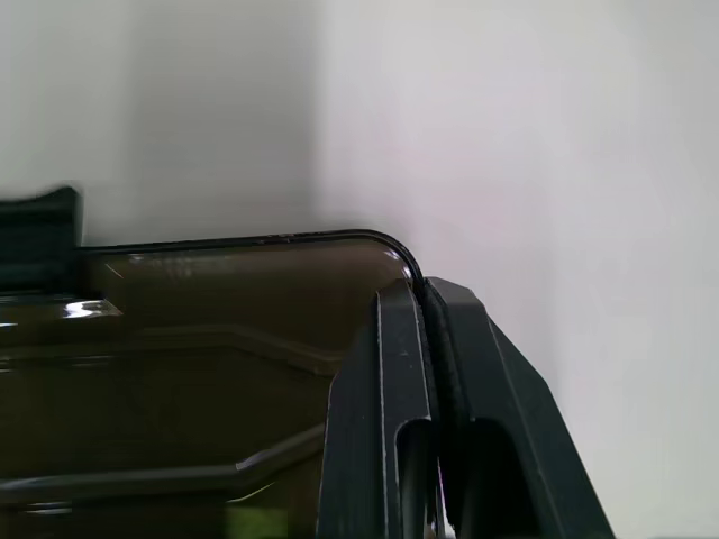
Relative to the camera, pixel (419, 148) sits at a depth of 13.3 cm.
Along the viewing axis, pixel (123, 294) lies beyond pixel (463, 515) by 4.4 cm.
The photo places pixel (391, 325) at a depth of 7.3 cm.
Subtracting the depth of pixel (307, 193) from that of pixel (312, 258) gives -2.6 cm.
